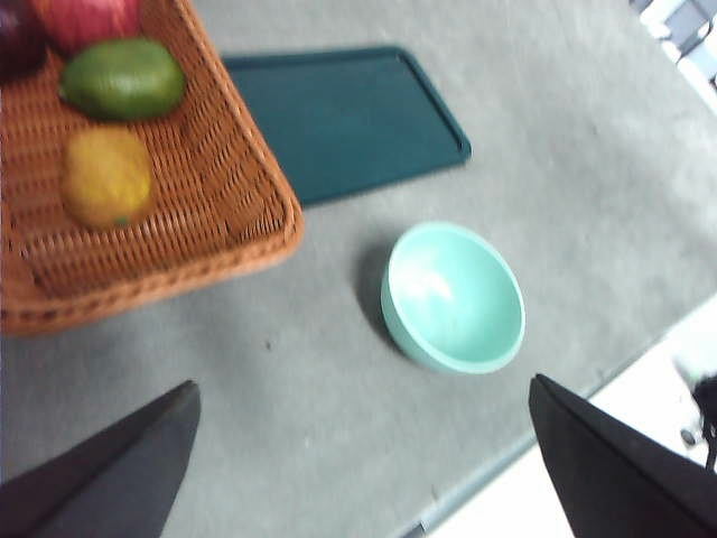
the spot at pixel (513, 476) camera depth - 16 inches
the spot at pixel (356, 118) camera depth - 20 inches
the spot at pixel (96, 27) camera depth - 14 inches
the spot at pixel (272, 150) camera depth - 18 inches
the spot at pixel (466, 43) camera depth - 26 inches
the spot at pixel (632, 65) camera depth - 33 inches
